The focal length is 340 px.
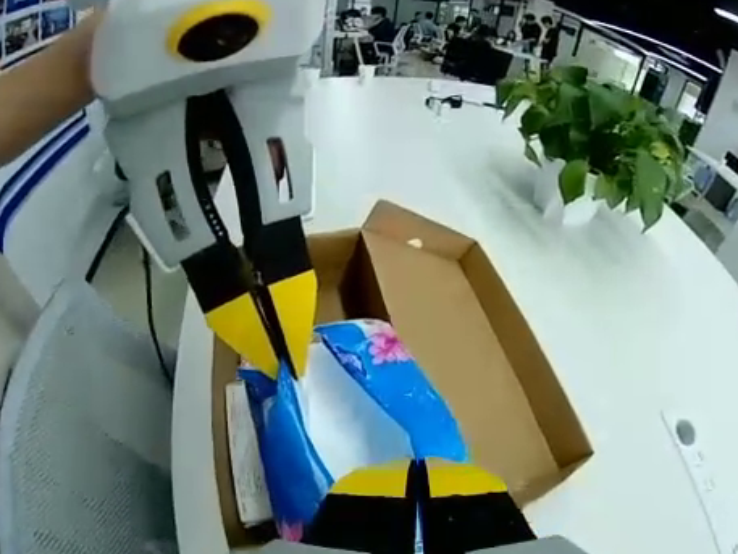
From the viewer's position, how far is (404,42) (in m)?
4.93

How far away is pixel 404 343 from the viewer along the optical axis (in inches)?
10.64

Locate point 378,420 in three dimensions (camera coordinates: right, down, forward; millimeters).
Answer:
(3, 62, 138)

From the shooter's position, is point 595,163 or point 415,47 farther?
point 415,47

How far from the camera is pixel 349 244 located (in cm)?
38.1

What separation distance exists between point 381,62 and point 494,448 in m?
5.67

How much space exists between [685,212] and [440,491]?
4.05 m

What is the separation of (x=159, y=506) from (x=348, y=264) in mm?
349

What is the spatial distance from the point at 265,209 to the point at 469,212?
0.50 metres

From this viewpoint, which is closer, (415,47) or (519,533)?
(519,533)

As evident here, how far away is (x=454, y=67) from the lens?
2383 millimetres

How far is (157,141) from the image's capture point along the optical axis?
0.10m

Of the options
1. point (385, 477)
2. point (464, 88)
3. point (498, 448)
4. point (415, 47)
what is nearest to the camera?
point (385, 477)

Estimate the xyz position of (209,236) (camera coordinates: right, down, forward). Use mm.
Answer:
(-60, -16, 117)

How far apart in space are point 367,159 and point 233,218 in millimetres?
317

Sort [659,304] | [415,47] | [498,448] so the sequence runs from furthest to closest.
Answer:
[415,47]
[659,304]
[498,448]

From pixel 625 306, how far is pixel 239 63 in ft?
1.85

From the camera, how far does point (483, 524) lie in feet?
0.19

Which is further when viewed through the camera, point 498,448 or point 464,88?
point 464,88

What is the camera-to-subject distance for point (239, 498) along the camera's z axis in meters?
0.20

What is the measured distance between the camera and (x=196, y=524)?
0.734ft

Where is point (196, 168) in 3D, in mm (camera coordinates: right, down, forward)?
(-67, -42, 115)

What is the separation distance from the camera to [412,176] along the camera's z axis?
657mm
